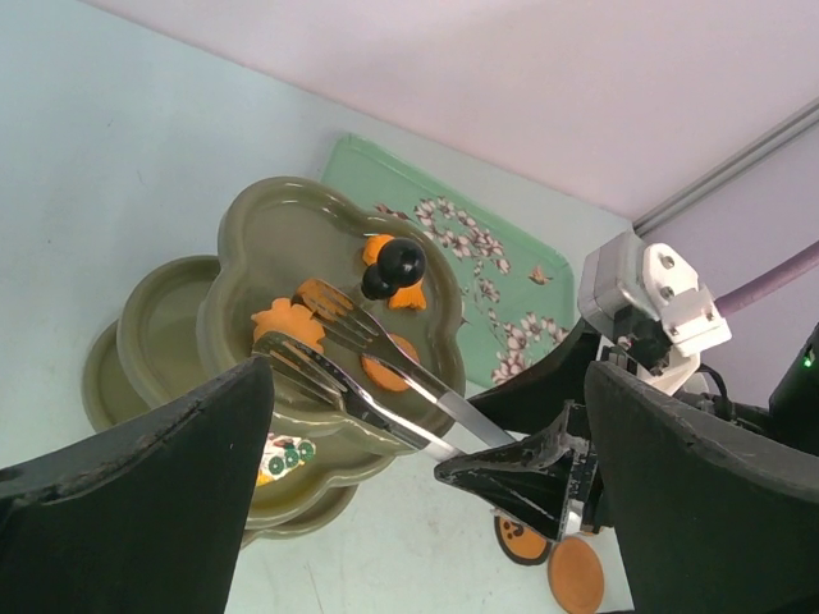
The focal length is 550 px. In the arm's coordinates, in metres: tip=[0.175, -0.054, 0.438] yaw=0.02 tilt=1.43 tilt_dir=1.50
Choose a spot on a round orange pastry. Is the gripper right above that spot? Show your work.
Round orange pastry: at (381, 374)
Where the gripper would land: (170, 546)
Error right in the image: about 0.073 m
Error up in the image: about 0.082 m
Image right, in the arm's axes = (cos(yaw), sin(yaw)) = (cos(0.02), sin(0.02)) = (1.000, 0.020)
Image up, in the arm's axes = (-sin(yaw), cos(yaw)) = (-0.020, 1.000)
Move = error right * image right + error up * image up = 0.073 * (1.000, 0.020) + 0.082 * (-0.020, 1.000) = (0.071, 0.083) m
Target = tip + move = (0.175, -0.054) + (0.071, 0.083) = (0.246, 0.029) m
Distance to move = sqrt(0.071^2 + 0.083^2) = 0.109 m
Lined up (within 0.02 m)? 0.109 >= 0.02, so no
